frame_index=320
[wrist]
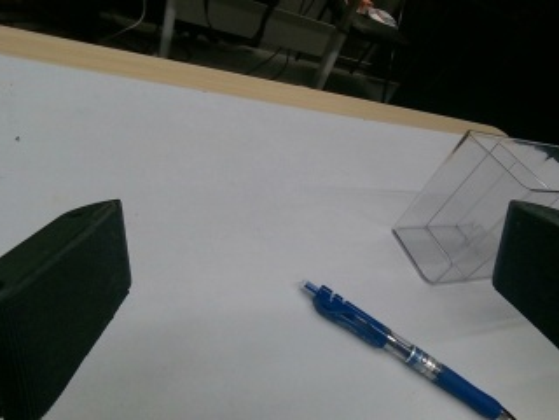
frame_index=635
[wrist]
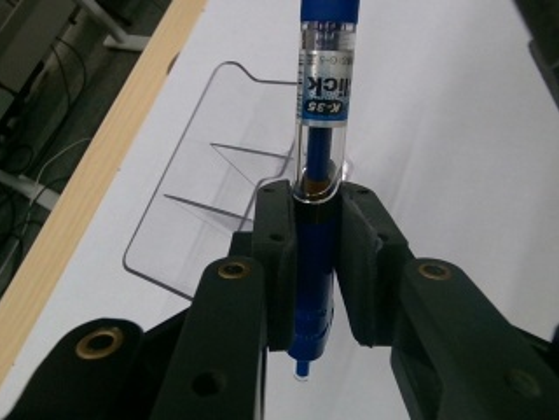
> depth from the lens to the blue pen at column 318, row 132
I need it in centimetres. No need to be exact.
9 cm
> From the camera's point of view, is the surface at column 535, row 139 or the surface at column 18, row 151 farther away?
the surface at column 18, row 151
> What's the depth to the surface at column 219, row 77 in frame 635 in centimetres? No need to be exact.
22 cm
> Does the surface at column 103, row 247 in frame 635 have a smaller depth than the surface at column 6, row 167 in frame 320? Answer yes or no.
no
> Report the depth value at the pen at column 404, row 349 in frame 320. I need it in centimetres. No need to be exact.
23 cm
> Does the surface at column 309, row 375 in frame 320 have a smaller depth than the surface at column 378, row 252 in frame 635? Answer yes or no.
no
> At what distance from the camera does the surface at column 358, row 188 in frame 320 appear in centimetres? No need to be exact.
35 cm
